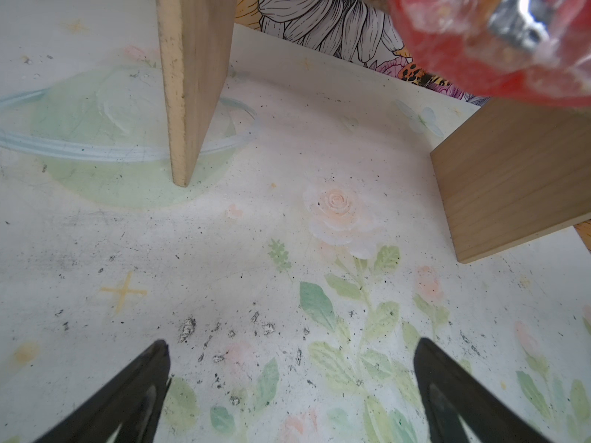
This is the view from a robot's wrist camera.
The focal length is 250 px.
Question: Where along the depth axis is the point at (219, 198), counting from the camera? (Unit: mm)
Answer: 272 millimeters

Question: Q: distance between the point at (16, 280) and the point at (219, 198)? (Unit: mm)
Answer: 166 millimeters

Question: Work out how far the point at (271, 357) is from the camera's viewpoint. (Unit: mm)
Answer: 224 millimeters

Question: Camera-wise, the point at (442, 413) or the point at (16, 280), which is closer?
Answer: the point at (442, 413)

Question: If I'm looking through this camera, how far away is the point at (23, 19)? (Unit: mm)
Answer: 280 millimeters

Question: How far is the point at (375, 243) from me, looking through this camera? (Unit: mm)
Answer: 321 millimeters

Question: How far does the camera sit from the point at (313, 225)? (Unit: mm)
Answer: 299 millimeters

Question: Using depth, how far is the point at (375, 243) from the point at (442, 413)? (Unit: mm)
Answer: 245 millimeters

